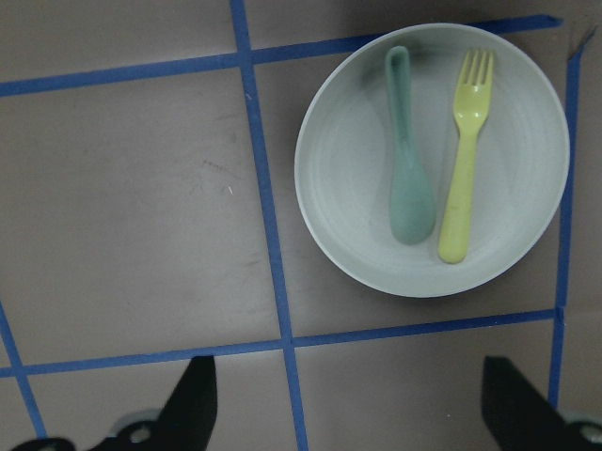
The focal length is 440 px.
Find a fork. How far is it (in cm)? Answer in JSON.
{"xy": [475, 80], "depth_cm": 31.3}
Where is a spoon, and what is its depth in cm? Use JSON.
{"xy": [412, 211], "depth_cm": 34.6}
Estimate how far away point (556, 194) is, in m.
0.33
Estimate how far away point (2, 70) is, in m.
0.31
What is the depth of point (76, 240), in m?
0.35
